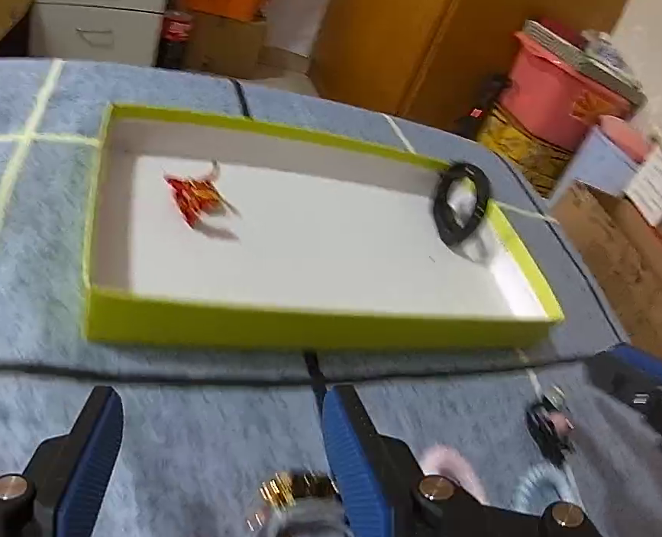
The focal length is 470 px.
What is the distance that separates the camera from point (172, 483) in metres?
0.151

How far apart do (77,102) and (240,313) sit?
0.735ft

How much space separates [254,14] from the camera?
143.5 cm

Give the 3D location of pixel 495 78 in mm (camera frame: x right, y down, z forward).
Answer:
(452, -484, 1107)

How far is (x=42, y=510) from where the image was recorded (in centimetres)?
6.0

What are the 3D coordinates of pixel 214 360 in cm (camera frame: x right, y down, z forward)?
(-5.0, 4.0, 19.5)

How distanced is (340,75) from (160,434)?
1.536m

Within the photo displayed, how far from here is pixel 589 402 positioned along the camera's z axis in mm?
289

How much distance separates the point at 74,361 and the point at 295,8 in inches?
71.42

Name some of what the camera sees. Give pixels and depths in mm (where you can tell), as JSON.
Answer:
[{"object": "green-rimmed tray", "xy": [303, 327], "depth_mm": 200}, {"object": "black cable", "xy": [0, 364]}, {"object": "black band", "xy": [462, 202]}, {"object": "red ornament", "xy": [197, 198], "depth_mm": 247}]

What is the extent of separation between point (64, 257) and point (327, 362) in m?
0.136

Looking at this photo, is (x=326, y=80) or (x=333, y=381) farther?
(x=326, y=80)

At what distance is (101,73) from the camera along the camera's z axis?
0.325 m

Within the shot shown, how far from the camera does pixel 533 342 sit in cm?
29.0

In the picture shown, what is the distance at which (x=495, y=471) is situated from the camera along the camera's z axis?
0.218 m

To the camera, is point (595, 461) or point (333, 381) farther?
point (595, 461)

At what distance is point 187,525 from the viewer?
14.3 centimetres

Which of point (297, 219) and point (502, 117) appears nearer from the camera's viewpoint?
point (297, 219)
